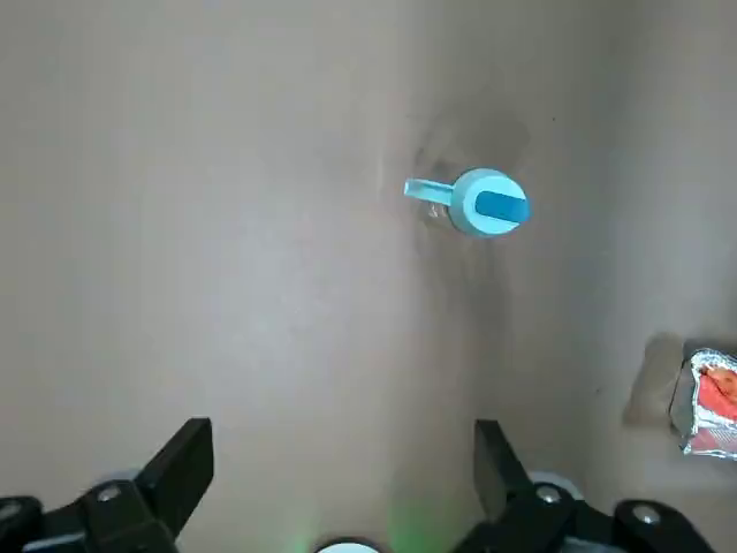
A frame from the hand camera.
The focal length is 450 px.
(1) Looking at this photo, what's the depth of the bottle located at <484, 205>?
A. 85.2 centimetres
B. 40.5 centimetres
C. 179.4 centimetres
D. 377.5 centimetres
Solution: B
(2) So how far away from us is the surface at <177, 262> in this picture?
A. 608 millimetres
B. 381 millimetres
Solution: A
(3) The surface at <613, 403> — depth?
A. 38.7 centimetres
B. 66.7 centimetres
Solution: B
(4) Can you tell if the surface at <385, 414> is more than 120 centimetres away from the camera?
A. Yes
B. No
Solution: B
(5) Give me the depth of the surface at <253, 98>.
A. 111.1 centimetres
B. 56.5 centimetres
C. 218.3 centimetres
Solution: B
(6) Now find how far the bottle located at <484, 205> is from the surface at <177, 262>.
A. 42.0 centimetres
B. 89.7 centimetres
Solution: A
